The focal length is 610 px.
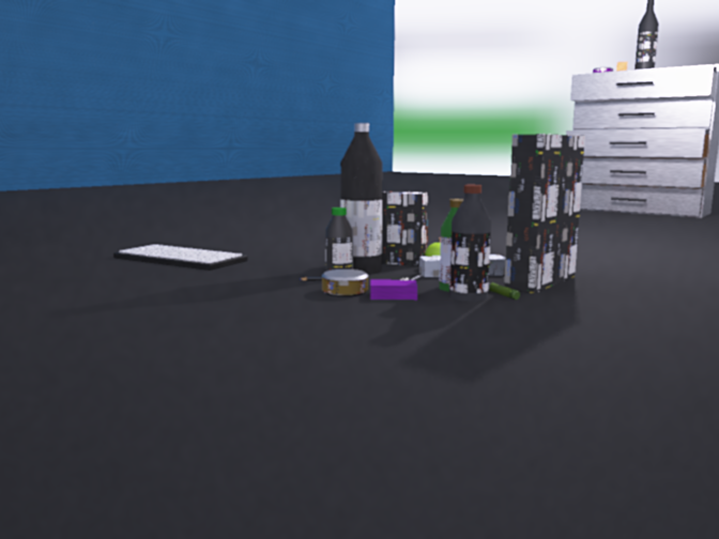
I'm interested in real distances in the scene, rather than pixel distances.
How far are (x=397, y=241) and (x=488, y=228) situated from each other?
0.359m

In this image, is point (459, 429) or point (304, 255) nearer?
point (459, 429)

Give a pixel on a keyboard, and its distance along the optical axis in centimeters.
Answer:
[181,257], 138.3 centimeters

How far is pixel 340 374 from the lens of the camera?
2.366ft

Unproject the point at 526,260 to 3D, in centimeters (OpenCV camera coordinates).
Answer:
(30.9, -1.7, 112.5)

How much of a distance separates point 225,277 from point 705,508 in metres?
0.971

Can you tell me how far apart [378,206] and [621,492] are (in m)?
0.865

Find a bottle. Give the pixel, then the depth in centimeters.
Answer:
(363, 199), 125.0 centimeters

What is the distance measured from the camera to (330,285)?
109.5 cm

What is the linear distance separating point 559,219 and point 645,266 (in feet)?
1.157

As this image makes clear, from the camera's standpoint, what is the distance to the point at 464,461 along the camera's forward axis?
0.524m

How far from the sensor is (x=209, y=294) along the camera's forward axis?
1.107 meters

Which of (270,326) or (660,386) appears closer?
(660,386)

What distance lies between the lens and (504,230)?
197.5 cm

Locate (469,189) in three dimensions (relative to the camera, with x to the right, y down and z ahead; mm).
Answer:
(189, -137, 1050)

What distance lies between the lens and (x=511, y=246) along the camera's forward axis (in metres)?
1.140

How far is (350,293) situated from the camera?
1.091m

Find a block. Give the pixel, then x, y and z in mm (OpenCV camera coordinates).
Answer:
(394, 290), at (61, 37, 1074)

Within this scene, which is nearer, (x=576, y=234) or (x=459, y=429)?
(x=459, y=429)

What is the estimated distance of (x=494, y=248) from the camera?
1.621 meters
